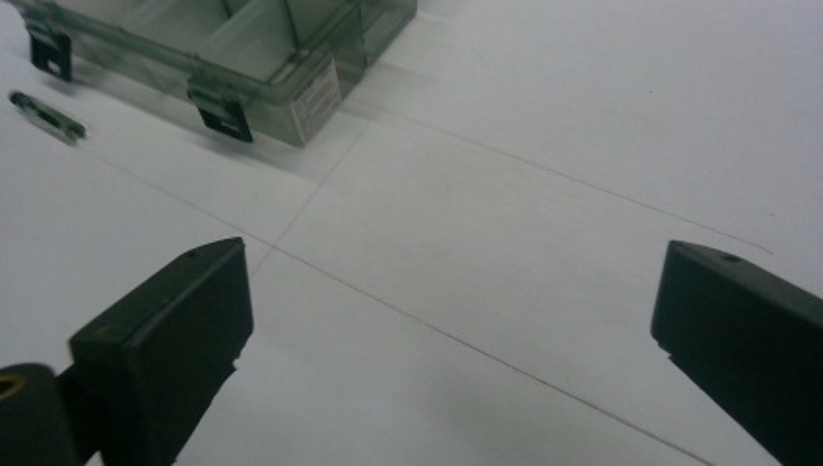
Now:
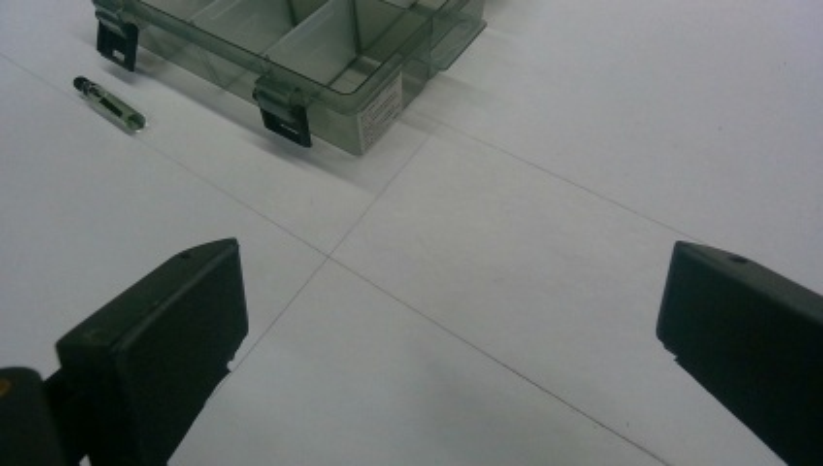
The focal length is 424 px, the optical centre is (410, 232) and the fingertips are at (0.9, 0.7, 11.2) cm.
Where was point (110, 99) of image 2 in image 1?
[48, 111]
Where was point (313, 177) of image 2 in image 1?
[256, 172]
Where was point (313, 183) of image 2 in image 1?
[256, 177]
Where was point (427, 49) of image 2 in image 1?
[358, 36]
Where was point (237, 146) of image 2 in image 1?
[179, 147]
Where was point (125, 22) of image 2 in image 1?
[55, 32]
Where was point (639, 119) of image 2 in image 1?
[574, 90]
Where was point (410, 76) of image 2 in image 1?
[345, 64]
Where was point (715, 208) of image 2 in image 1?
[655, 171]
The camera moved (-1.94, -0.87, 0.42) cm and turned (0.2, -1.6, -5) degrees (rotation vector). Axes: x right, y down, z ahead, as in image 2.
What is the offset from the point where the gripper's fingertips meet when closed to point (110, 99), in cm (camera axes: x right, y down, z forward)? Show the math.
Match in image 1: (48, 111)
Lens distortion: small
Corrected for the turn = (48, 111) rotated by (-0.2, 1.6, 5) degrees = (80, 85)
Disparity in x = 80 − 110 = -30 px
Pixels from centre = 80 − 410 = -330 px
Depth = (focal length × move right − pixels from centre × move ahead) / disparity = (424 × (-1.94) − (-330) × 0.42) / (-30) = (-822.56 − (-138.6)) / (-30) = -683.96 / (-30) = 22.8 cm
Right of the camera ≈ -16.3 cm
Down from the camera ≈ -7.3 cm
Offset = (right, down, depth) − fingertips = (-16.3, -7.3, 22.8) − (0.9, 0.7, 11.2) = (-17.2, -8.0, 11.6) cm
Between the fingers? no
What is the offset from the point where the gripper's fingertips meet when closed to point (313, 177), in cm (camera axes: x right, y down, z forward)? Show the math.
Match in image 1: (256, 172)
Lens distortion: small
Corrected for the turn = (256, 172) rotated by (-0.2, 1.6, 5) degrees = (275, 162)
Disparity in x = 275 − 313 = -38 px
Pixels from centre = 275 − 410 = -135 px
Depth = (focal length × move right − pixels from centre × move ahead) / disparity = (424 × (-1.94) − (-135) × 0.42) / (-38) = (-822.56 − (-56.7)) / (-38) = -765.86 / (-38) = 20.2 cm
Right of the camera = (x − centre x) × depth / focal length = (313 − 410) × 20.2 / 424 = -4.6 cm
Down from the camera = (y − centre y) × depth / focal length = (177 − 232) × 20.2 / 424 = -2.6 cm
Offset = (right, down, depth) − fingertips = (-4.6, -2.6, 20.2) − (0.9, 0.7, 11.2) = (-5.5, -3.3, 9.0) cm
Between the fingers? no
